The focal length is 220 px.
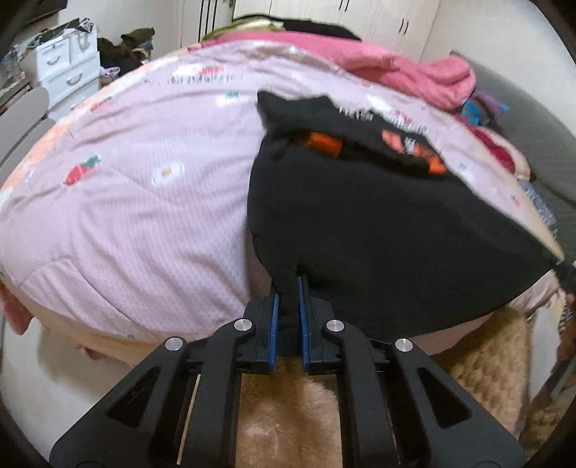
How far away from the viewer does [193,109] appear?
12.29 inches

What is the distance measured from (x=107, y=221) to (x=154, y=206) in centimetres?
5.4

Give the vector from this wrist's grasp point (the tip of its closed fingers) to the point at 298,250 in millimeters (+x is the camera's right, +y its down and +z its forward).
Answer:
(8, -20, 28)

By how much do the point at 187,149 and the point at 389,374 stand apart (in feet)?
0.92

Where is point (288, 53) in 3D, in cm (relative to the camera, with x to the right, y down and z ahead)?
(0.3, -61.7, 59.5)

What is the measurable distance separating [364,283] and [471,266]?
0.17 meters

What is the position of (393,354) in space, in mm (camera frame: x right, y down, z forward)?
(36, 43, 61)

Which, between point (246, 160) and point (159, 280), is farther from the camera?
point (246, 160)

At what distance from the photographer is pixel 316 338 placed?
0.07 m

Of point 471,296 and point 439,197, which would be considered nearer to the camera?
point 471,296

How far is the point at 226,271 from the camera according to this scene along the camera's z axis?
0.16 meters

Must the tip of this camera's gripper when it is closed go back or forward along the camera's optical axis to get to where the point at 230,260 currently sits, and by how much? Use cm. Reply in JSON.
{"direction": "forward", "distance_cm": 3.8}

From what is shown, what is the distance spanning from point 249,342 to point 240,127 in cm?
30.0

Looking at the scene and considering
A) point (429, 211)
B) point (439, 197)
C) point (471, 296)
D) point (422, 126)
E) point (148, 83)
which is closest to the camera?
point (471, 296)

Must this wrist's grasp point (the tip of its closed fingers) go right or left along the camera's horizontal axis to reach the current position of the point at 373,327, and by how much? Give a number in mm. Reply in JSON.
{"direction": "right", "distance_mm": 64}

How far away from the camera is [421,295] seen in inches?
6.51

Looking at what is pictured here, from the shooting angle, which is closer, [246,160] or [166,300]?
[166,300]

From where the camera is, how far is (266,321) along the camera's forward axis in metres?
0.08

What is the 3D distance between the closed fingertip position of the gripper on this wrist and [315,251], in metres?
0.04

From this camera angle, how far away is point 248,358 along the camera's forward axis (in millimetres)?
64

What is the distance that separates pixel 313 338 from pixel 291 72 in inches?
27.25

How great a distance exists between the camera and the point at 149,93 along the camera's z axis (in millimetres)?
339

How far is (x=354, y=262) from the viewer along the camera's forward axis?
0.17 metres

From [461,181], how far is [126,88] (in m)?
0.79

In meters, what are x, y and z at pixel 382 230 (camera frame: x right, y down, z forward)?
(0.087, 0.001, 0.193)

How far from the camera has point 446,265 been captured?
0.19 m

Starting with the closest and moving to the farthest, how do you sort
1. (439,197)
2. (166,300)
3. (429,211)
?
(166,300)
(429,211)
(439,197)
